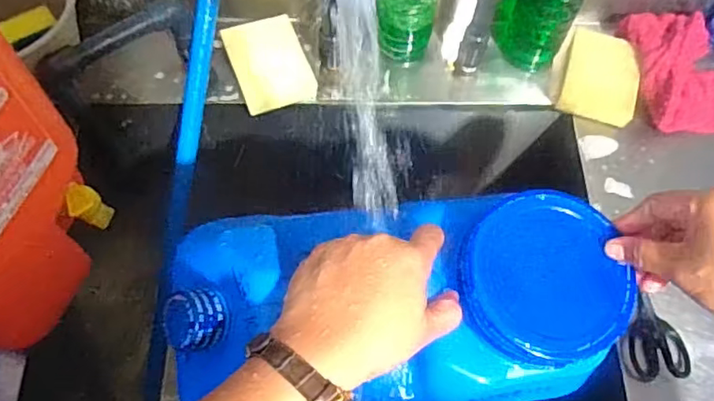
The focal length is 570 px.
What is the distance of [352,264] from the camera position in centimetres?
33.9

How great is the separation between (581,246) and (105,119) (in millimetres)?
503

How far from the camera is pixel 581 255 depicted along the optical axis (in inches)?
15.59

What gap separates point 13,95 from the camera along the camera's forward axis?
1.207ft

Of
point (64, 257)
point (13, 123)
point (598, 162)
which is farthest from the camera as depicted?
point (598, 162)

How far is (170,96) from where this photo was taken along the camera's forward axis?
68.9 centimetres

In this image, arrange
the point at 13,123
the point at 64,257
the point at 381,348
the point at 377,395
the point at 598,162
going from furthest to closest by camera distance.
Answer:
the point at 598,162
the point at 64,257
the point at 377,395
the point at 13,123
the point at 381,348

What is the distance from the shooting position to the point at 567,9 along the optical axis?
0.576m

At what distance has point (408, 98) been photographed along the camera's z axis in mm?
628

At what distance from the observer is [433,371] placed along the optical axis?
406 mm

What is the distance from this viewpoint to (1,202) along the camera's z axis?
38.1cm

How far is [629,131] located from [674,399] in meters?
0.279

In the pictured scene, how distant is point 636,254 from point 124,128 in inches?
21.24

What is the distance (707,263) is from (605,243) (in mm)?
70

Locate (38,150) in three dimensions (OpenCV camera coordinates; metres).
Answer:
(-0.219, -0.034, 0.402)

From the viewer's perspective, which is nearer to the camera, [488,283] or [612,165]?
[488,283]

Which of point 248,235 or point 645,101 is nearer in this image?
point 248,235

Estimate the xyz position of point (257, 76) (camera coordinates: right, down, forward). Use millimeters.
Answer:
(-103, -127, 602)

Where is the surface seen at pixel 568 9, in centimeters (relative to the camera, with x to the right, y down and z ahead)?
(21.1, -19.0, 57.6)

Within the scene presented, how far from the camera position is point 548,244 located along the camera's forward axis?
1.300 ft

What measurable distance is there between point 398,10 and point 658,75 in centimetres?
27.8

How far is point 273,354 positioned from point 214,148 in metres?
0.434
